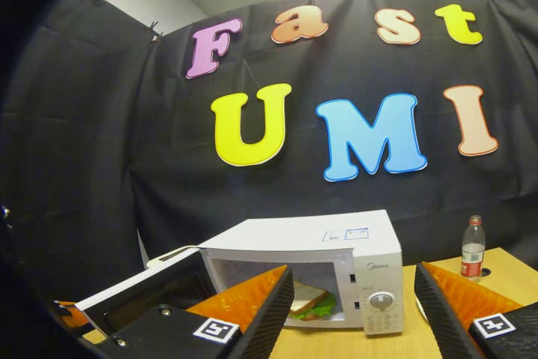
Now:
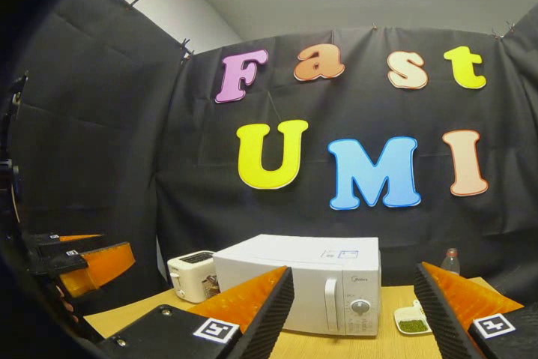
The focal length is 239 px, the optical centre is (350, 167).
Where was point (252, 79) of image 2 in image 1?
[226, 49]
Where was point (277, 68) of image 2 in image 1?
[253, 35]
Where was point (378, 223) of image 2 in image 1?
[382, 193]
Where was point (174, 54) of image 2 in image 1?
[142, 37]
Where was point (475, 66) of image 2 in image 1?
[469, 23]
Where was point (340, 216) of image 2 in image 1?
[337, 189]
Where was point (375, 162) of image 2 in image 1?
[371, 123]
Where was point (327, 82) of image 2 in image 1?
[309, 42]
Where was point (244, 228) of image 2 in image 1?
[230, 214]
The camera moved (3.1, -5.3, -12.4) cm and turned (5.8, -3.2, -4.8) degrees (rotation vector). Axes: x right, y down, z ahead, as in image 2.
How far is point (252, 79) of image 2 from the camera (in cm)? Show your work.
Same point in image 1: (226, 49)
Lens distortion: too large to triangulate
Depth by eye ≈ 102.0 cm
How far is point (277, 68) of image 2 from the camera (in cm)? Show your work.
Same point in image 1: (253, 35)
Lens distortion: too large to triangulate
Depth by eye ≈ 103.3 cm
